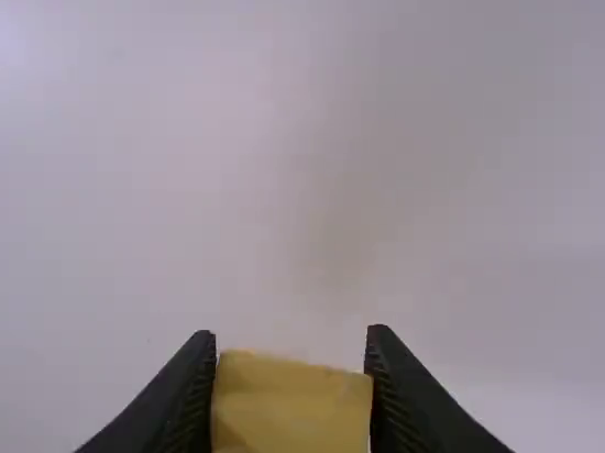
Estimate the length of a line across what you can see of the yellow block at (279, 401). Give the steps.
Real size ≈ 3.0 cm
Edge pixels: (212, 401), (371, 401)
Size in pixels = 371 - 212 = 159 px
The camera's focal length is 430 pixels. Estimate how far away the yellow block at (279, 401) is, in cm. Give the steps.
Depth = focal length · real size / size in pixels = 430 · 3.0 / 159 = 8.1 cm
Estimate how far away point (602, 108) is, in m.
0.135
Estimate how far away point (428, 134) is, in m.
0.145
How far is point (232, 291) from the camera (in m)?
0.171
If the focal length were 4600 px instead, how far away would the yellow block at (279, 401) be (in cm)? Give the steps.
Depth = focal length · real size / size in pixels = 4600 · 3.0 / 159 = 86.8 cm
